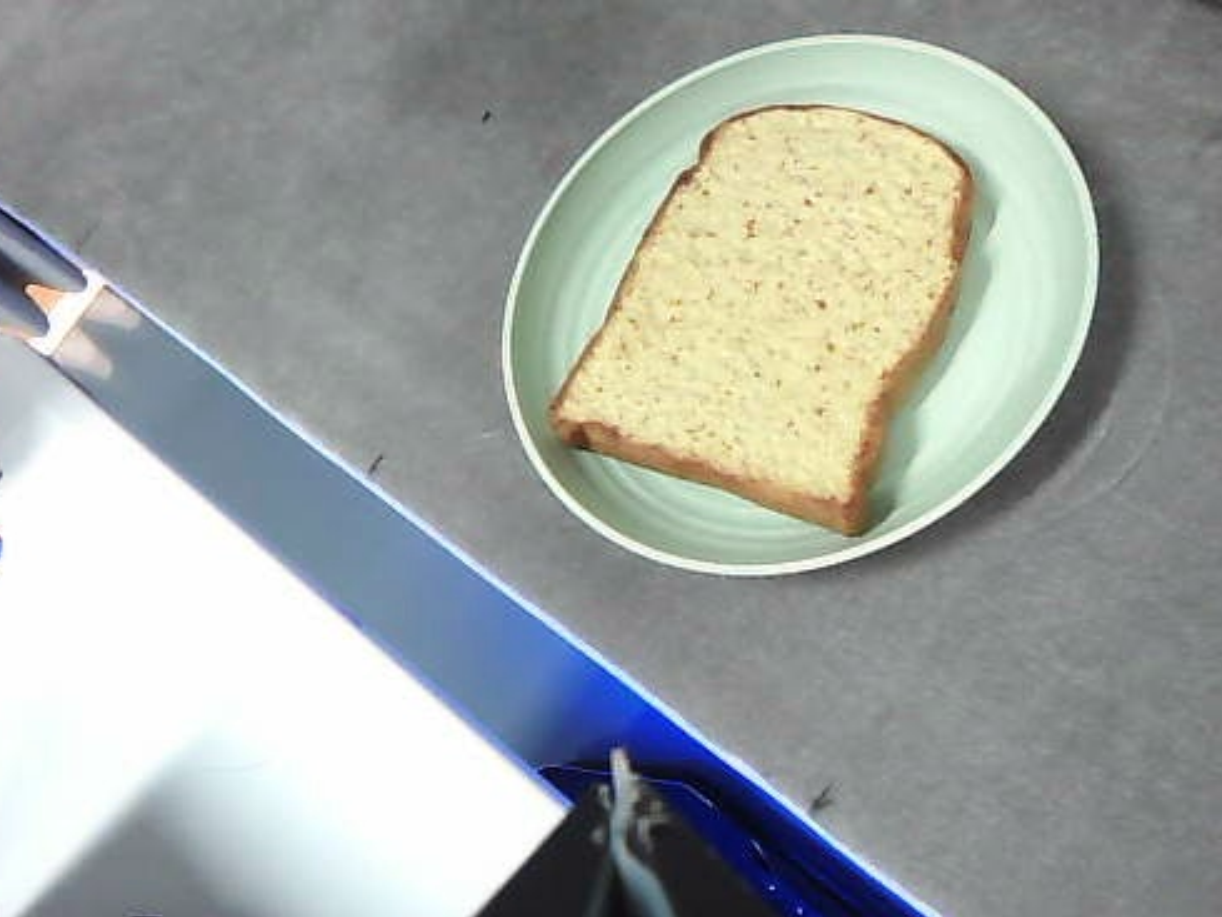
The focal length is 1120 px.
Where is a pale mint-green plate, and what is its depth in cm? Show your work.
Location: (1028, 293)
Opposite edges: (523, 443), (1077, 166)
Size in the image = √((1077 − 523)² + (443 − 166)²) = 619 px
True size ≈ 19.7 cm
Depth = focal length × true size ÷ size in the image = 1120 × 19.7 ÷ 619 = 35.6 cm
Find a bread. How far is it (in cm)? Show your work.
Location: (788, 288)
Opposite edges: (702, 480), (850, 111)
Size in the image = √((850 − 702)² + (480 − 111)²) = 398 px
True size ≈ 13.9 cm
Depth = focal length × true size ÷ size in the image = 1120 × 13.9 ÷ 398 = 39.1 cm
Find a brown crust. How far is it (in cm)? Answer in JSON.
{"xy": [588, 436], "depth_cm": 38.3}
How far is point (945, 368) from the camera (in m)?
0.371
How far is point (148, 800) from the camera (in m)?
0.428
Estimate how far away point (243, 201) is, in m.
0.508
